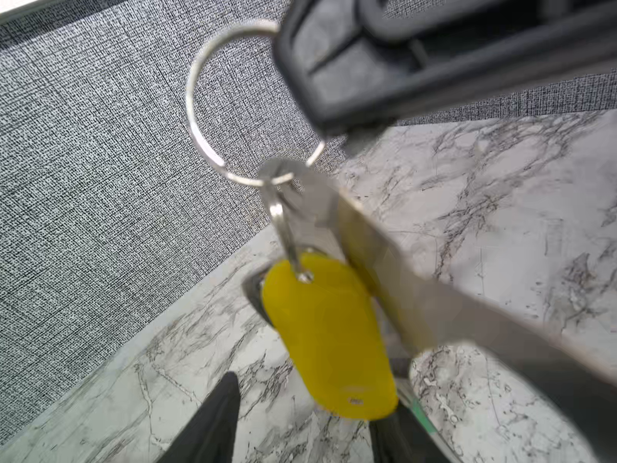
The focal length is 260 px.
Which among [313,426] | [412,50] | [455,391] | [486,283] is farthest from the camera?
[486,283]

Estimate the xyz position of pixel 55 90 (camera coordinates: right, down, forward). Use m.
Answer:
(-0.396, -0.206, 0.396)

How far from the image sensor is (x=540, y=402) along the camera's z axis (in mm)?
196

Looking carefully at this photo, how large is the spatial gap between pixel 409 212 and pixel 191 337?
40.3 centimetres

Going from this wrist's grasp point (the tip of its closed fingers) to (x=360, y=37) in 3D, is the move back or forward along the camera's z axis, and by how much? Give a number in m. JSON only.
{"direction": "back", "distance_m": 0.054}

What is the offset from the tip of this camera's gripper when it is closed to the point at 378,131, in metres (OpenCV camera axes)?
(0.015, -0.069, -0.049)

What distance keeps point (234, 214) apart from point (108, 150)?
25.6 cm

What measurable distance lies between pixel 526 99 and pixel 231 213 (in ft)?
2.121

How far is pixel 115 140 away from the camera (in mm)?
453

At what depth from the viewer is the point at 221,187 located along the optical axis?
0.573m

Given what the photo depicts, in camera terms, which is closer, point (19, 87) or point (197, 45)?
point (19, 87)

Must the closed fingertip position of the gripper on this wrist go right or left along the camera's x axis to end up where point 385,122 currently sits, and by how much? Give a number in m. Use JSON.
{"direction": "right", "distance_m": 0.016}

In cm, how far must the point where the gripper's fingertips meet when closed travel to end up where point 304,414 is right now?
20.3

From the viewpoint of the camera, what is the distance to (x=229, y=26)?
516 millimetres

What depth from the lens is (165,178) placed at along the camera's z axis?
51.0cm

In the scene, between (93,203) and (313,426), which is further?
(93,203)

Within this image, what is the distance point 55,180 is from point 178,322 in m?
0.300

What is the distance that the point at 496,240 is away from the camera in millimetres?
320

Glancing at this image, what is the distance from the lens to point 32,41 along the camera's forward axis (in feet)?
1.226

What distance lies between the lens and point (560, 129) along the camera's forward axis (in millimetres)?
423

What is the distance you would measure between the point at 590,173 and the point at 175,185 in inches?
25.66

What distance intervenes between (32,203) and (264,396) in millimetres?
471

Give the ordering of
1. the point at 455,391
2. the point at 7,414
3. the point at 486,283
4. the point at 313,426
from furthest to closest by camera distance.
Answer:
the point at 7,414
the point at 486,283
the point at 313,426
the point at 455,391

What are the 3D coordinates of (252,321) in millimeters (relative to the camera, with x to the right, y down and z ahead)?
(-86, 128, 386)

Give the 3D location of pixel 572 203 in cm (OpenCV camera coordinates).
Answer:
(31.0, -3.0, 31.5)

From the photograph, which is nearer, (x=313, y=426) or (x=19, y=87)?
(x=313, y=426)

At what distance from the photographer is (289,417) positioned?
26.0 centimetres
